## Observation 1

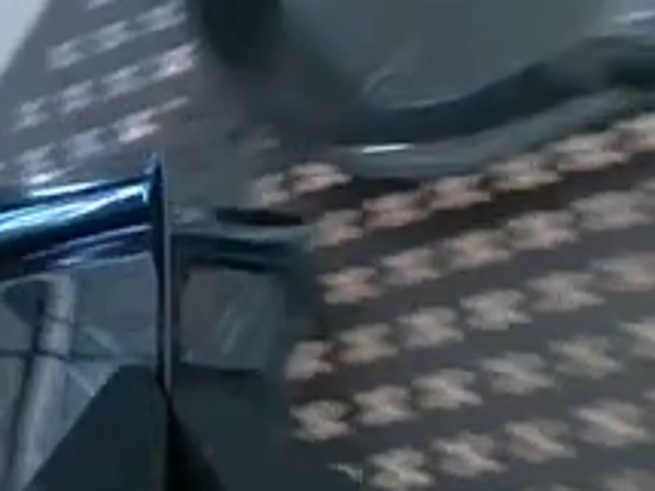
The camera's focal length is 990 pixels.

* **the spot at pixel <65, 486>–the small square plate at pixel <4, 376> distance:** 2.3in
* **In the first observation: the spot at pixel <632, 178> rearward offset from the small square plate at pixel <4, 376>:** 2.2in
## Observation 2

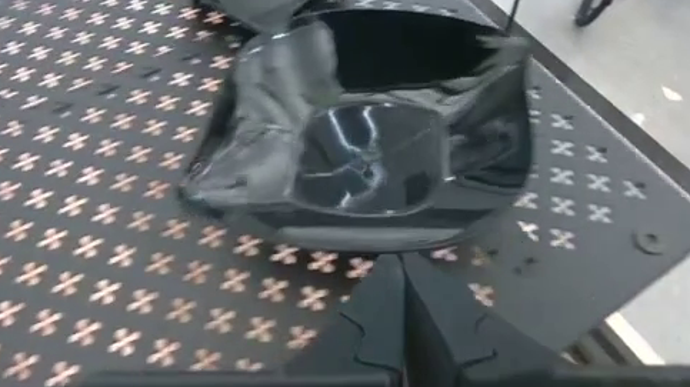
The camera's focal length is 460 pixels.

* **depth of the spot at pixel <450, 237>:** 4.8in
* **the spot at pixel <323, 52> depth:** 6.0in
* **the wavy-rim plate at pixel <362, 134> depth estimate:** 5.7in
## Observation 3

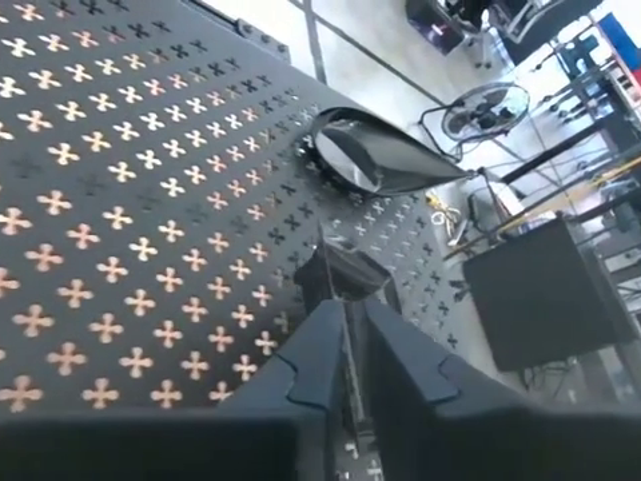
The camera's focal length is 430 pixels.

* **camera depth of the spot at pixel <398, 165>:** 8.0in
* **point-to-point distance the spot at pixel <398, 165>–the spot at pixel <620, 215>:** 104.3in
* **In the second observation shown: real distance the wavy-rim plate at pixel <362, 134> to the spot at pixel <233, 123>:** 1.6in
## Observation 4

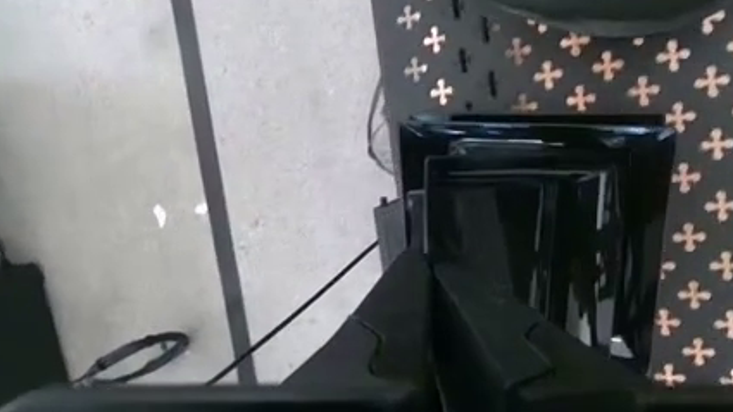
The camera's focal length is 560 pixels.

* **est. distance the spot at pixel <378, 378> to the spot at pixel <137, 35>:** 67.1in
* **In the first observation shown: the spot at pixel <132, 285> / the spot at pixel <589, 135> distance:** 3.7in
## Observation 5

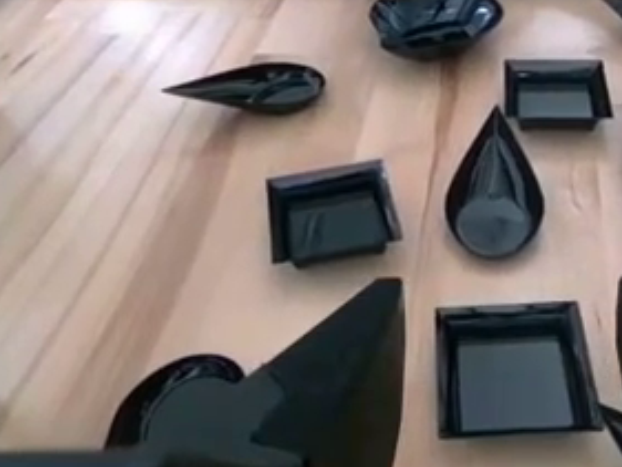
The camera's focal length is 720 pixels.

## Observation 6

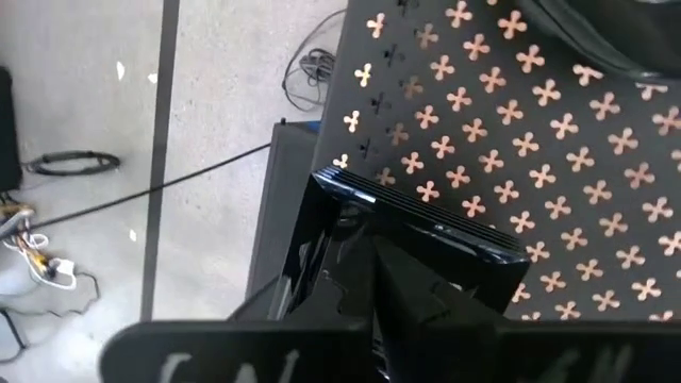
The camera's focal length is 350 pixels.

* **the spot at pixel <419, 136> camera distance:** 4.5in
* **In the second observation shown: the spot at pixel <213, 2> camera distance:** 7.4in
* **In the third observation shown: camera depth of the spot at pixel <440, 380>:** 2.6in
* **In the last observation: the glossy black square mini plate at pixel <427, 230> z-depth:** 4.5in
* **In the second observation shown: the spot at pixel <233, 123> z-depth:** 5.6in
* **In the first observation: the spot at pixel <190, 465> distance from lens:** 3.3in
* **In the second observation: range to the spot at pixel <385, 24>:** 6.0in
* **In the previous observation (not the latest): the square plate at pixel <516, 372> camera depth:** 11.4in
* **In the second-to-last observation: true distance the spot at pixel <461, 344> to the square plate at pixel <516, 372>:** 1.1in
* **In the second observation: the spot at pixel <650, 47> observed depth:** 60.9in
